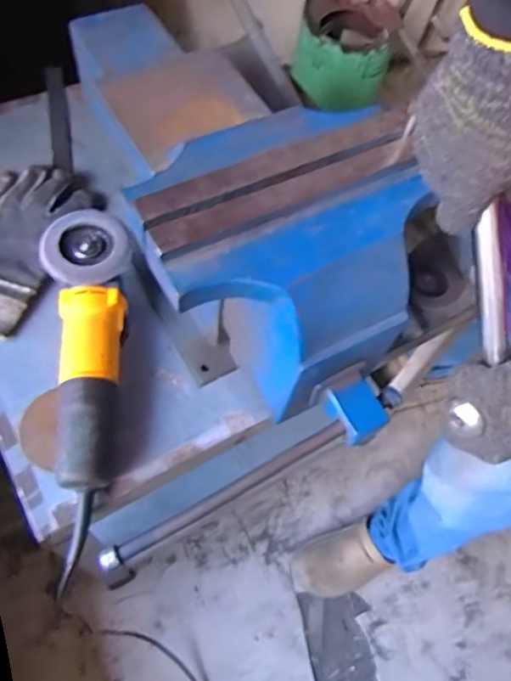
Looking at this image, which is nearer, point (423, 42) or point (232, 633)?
point (232, 633)

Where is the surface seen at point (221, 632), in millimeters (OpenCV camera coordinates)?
(-60, 519, 967)

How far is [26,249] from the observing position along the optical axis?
0.652 meters

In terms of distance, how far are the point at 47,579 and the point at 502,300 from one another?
90.2 centimetres

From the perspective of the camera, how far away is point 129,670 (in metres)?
0.914

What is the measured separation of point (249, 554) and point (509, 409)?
0.731 metres

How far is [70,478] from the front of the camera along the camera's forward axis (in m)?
0.502

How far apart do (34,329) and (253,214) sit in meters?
0.339

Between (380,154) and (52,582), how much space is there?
906 mm

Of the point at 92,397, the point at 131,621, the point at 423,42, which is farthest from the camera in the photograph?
the point at 423,42

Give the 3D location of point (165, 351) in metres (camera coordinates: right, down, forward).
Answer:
(-0.104, 0.012, 0.633)

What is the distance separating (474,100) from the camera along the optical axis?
0.324 m

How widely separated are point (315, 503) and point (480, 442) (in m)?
0.681

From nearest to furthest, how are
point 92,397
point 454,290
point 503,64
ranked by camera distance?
point 503,64, point 92,397, point 454,290

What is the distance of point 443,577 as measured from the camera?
1051 mm

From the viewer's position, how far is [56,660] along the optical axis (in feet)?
2.955

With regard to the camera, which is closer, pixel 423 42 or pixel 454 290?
pixel 454 290

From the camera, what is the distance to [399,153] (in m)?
0.452

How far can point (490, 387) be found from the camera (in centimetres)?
43.2

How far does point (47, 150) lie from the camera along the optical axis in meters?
0.752

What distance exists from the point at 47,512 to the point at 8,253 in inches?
12.29

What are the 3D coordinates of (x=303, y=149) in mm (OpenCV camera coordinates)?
(39, -155, 440)

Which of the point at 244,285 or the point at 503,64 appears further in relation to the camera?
the point at 244,285
